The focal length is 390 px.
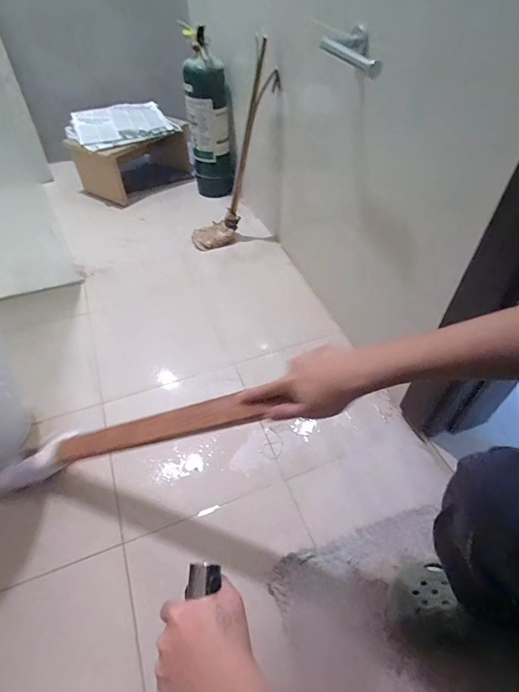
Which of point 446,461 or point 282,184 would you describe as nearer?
point 446,461

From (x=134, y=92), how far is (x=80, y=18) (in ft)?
0.89

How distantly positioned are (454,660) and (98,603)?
1.761 feet

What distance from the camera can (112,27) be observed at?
1.43 metres

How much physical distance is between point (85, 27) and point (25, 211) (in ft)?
2.40

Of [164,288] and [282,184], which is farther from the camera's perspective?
[282,184]

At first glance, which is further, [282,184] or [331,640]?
[282,184]

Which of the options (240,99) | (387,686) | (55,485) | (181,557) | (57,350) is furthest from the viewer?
(240,99)

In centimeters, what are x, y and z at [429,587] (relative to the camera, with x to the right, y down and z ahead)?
(25.3, 35.8, 57.1)

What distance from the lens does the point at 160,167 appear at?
64.68 inches

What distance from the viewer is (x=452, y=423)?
2.540 feet

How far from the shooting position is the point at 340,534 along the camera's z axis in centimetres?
66.3

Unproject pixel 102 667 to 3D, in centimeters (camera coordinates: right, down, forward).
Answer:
(-22.9, 47.3, 56.9)

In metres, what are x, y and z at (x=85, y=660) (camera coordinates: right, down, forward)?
(-0.260, 0.471, 0.579)

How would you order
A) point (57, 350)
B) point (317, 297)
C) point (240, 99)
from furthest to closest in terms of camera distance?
point (240, 99)
point (317, 297)
point (57, 350)

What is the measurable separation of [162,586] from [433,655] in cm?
41.2

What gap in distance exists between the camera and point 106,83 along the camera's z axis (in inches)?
62.61

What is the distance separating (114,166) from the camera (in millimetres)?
1340

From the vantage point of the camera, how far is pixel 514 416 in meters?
0.78

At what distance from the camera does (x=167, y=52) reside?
1.42m

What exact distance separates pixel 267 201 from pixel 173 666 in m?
1.19

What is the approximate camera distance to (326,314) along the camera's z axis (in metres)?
1.01

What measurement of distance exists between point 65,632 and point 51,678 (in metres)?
0.06
